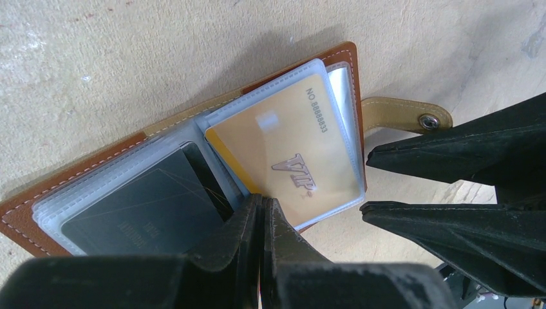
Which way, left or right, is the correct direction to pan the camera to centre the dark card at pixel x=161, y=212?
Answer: left
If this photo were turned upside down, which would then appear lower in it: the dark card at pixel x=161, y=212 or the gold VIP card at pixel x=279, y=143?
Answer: the gold VIP card
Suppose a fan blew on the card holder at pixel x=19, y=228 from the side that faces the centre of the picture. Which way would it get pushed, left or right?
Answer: left
